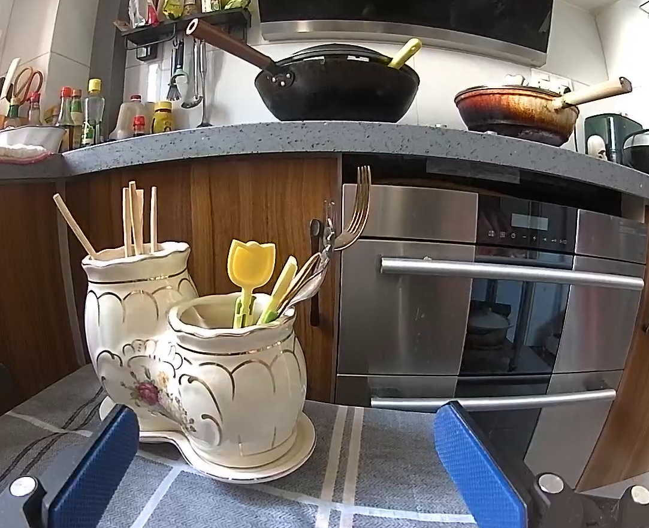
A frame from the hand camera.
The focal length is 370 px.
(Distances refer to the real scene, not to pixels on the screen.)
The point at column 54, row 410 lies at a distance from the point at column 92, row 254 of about 7.1 inches.
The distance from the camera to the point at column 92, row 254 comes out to 8.8 inches.
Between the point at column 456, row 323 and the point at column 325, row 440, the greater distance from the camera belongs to the point at column 456, row 323.
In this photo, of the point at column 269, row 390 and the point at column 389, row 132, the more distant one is the point at column 389, row 132.
